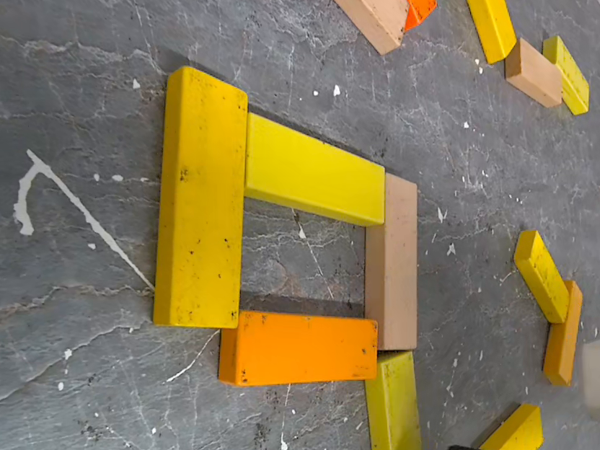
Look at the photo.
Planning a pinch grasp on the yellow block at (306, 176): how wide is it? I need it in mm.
That'd be about 32 mm.
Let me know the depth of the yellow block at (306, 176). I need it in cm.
Roughly 21.7 cm from the viewpoint.
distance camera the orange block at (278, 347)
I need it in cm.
Roughly 20.3 cm from the viewpoint.
